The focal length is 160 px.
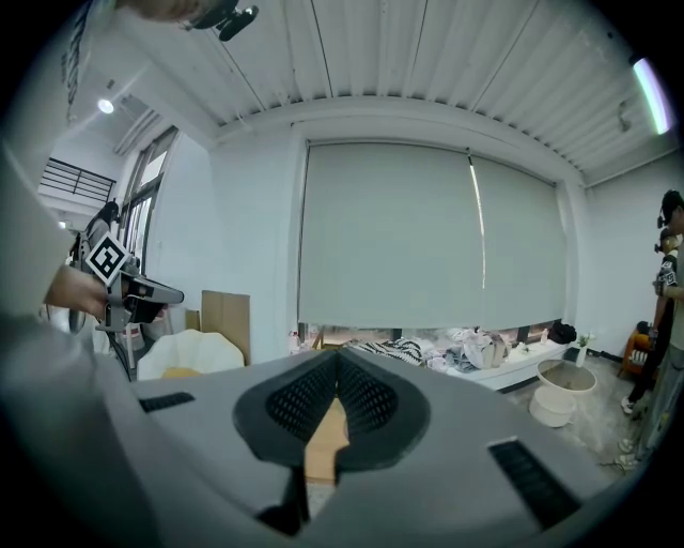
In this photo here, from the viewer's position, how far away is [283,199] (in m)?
1.266

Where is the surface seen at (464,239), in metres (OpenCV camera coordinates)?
(1.150, -0.305, 1.261)

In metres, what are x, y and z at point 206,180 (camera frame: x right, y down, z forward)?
(-1.506, -1.042, 1.380)

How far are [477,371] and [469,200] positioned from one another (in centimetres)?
159.2

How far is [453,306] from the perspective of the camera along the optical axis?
1.264 meters

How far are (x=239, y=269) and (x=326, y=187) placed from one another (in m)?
1.083

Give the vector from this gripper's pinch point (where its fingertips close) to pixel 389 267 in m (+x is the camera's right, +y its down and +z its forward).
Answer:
(0.431, -0.097, 1.233)

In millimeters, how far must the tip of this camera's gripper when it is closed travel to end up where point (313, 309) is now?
1355

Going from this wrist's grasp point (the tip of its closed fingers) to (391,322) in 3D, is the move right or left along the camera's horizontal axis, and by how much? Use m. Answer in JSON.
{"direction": "right", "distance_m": 0.456}

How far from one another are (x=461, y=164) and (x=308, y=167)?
1588 millimetres

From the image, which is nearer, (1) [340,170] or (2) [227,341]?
(2) [227,341]

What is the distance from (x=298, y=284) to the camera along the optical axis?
143.0 cm

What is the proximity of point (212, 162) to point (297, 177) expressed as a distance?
1194 millimetres

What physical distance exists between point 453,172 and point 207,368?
2901mm

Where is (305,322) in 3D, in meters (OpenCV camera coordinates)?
(-0.314, 0.459, 1.420)

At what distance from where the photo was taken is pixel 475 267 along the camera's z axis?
1244 mm

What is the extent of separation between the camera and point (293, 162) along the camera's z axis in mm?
1272

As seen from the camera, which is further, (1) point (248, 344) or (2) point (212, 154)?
(2) point (212, 154)

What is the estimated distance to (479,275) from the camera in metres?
1.238

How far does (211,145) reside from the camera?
1.328m

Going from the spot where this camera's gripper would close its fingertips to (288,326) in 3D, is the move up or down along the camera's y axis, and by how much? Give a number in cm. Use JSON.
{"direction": "down", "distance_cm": 40.0}

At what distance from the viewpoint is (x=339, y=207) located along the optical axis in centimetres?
139.8

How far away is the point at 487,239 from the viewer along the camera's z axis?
1.229 metres

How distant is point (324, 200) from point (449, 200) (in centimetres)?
118.2
